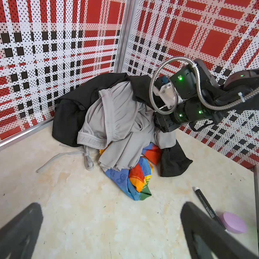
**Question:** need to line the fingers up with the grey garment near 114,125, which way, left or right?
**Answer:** Right

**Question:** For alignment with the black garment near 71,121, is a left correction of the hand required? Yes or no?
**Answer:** Yes

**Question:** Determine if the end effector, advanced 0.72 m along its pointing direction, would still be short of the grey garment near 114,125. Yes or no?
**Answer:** No

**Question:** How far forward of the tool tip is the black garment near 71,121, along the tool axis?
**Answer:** Approx. 368 mm

